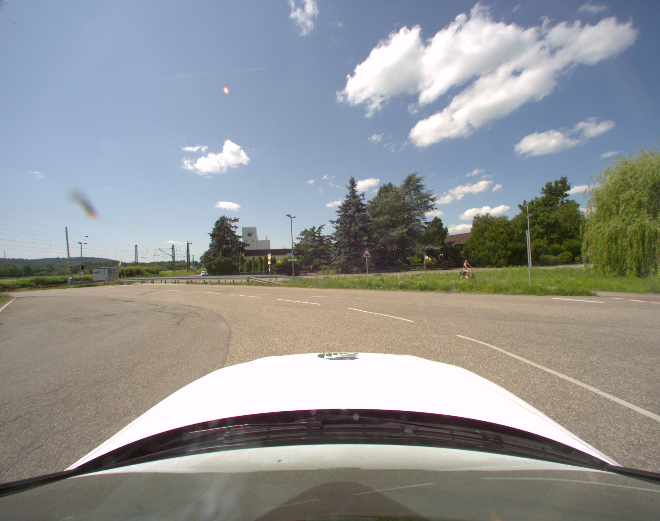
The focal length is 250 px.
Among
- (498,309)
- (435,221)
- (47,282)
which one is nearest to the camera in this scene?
(498,309)

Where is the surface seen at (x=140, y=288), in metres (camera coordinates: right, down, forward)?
(-18.10, 2.75, 23.06)

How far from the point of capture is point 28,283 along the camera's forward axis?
43.9 metres

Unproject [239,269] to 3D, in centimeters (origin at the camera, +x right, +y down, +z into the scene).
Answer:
(-1418, 153, 3677)

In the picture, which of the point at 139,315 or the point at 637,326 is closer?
the point at 637,326

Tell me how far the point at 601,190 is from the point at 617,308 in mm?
18294

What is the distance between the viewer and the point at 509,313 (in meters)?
7.26

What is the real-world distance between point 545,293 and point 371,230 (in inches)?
1041

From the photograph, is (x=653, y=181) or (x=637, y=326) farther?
(x=653, y=181)

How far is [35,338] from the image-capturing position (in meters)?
5.94

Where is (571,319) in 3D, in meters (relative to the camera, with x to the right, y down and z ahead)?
(6.05, 1.53, 6.32)

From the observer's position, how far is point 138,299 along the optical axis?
1399 centimetres

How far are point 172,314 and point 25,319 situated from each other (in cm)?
569

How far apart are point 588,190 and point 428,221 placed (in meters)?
23.9

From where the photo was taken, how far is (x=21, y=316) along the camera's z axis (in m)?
9.94

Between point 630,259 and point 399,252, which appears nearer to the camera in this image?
point 630,259

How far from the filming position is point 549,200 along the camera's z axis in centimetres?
4716

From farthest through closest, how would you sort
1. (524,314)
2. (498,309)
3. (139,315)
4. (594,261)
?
(594,261) > (139,315) > (498,309) > (524,314)

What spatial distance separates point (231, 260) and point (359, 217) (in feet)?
67.0

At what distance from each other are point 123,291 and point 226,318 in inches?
770

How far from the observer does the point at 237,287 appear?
2081cm

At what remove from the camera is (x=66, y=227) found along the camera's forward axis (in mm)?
30407

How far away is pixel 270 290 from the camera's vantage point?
17627 millimetres
